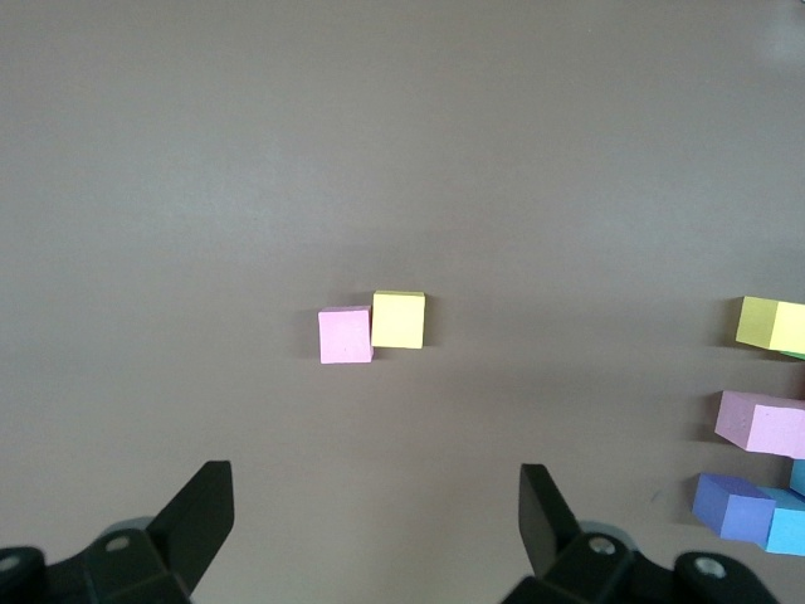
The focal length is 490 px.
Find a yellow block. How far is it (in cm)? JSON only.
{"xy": [398, 311], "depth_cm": 57.3}
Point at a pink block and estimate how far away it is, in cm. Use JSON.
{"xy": [345, 339], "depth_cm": 57.7}
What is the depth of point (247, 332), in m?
0.633
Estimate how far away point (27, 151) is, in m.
0.604
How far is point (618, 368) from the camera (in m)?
0.646
